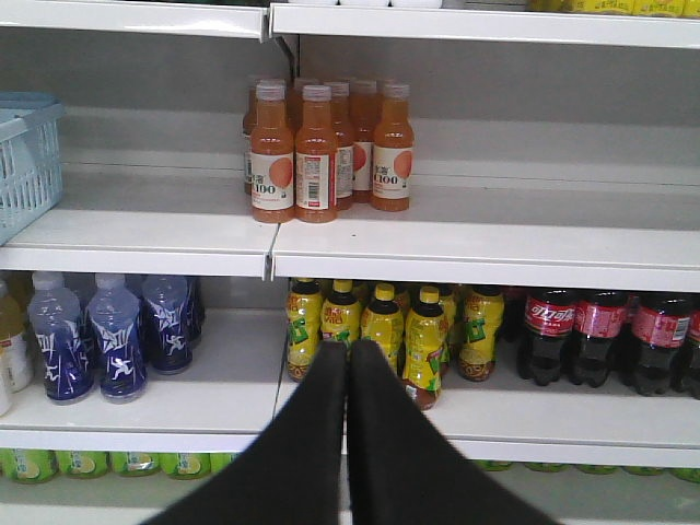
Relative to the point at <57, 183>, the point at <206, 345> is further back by 8 inches.
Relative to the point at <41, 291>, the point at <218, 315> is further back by 12 inches.
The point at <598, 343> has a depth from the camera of 36 inches.
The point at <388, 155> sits 33 inches from the camera.
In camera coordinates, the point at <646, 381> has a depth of 37 inches.
